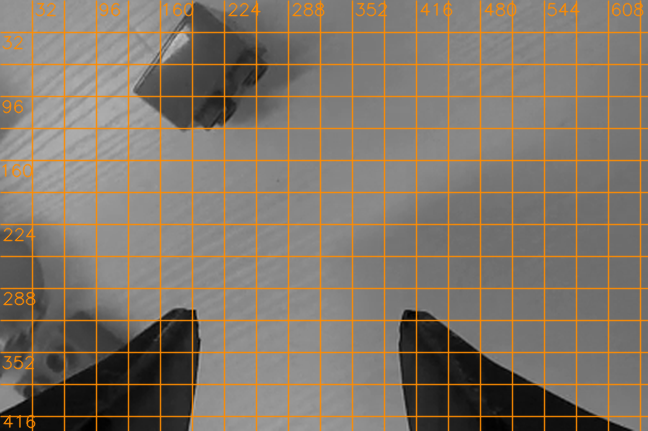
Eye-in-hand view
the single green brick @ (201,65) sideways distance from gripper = 1.1 in left
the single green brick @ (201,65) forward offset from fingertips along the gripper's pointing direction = 2.9 in
